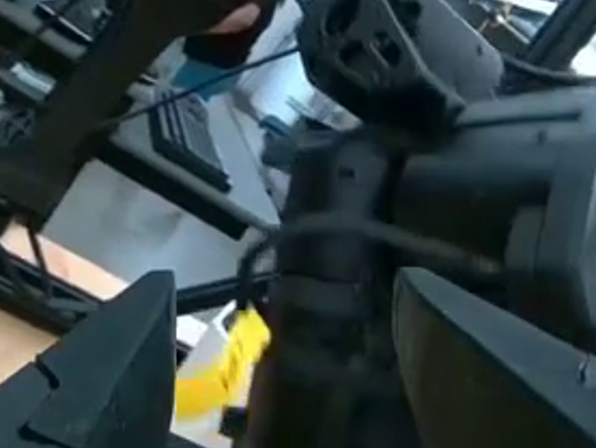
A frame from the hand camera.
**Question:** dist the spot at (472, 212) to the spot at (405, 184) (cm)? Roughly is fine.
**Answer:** The distance is about 3 cm.

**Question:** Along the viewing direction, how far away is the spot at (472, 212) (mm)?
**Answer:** Maybe 218 mm.

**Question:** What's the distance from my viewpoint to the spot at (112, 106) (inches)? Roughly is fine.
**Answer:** It's roughly 21 in from the lens.

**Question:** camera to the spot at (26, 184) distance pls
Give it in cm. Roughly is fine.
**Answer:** That's 59 cm.

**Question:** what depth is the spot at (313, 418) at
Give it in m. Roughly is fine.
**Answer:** It's roughly 0.24 m from the lens.

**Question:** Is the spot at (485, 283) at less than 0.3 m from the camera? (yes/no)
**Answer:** yes

